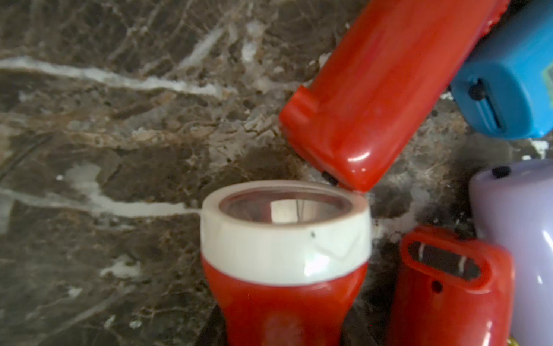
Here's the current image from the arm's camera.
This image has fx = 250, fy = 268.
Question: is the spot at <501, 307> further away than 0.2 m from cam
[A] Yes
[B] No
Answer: B

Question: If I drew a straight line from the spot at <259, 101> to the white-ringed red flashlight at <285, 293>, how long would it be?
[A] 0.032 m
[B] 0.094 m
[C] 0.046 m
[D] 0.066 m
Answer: D

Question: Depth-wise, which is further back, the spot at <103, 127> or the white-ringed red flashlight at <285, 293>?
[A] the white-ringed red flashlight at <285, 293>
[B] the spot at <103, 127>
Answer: B

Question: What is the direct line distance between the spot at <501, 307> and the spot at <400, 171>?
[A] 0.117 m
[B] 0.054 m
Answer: B

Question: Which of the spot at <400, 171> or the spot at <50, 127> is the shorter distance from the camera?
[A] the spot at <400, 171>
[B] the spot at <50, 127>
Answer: B

